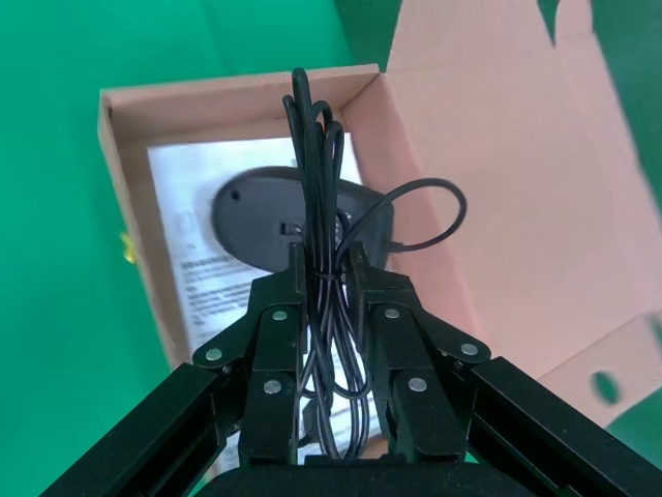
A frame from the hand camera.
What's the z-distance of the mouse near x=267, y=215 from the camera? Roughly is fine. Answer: 259 mm
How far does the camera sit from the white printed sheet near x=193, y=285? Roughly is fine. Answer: 257 mm
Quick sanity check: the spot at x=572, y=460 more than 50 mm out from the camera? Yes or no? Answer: yes
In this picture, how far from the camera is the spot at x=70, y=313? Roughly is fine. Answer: 225 mm
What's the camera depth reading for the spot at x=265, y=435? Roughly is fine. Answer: 76 mm
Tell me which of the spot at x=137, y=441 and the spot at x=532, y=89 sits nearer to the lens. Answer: the spot at x=137, y=441
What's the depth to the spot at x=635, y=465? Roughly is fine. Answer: 74 mm
